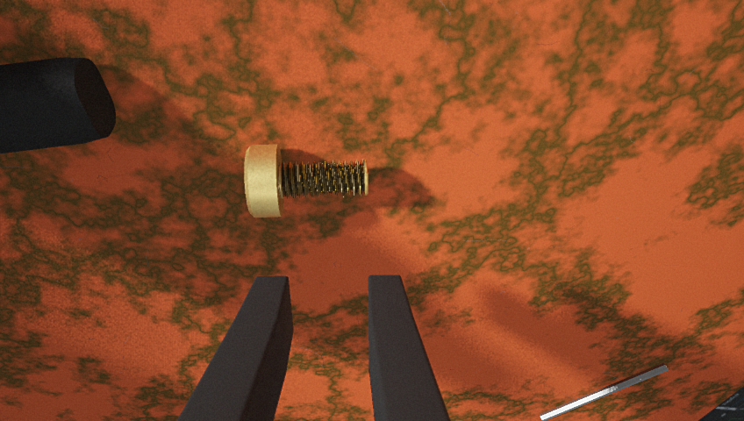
the bolt offset from fingertips (centimetres; count right and down and forward as positive) = -1, -2, 4
the driver bit offset from fingertips (centimetres; positive means right and down and forward) = 14, 14, 9
the plug offset from fingertips (centimetres; use signs: + is right and down and forward) = -7, -5, 2
pixel x=331, y=24 offset from fingertips (centimetres; positive means right and down and forward) = 0, -6, 4
pixel x=639, y=131 offset from fingertips (centimetres; positive means right and down and forward) = 10, -3, 6
fingertip-to-pixel x=341, y=404 distance (centimetres) = 16
